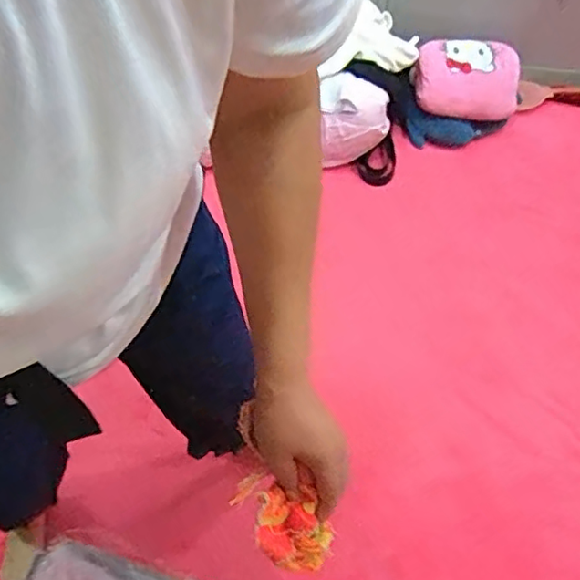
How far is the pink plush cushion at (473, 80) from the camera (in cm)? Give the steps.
Opposite edges: (413, 80), (520, 80)
Actual size ≈ 31.7 cm
Size in the image = 520 - 413 = 107 px
Focal length ≈ 580 px
Distance = focal length * actual size / size in the image = 580 * 31.7 / 107 = 171.8 cm
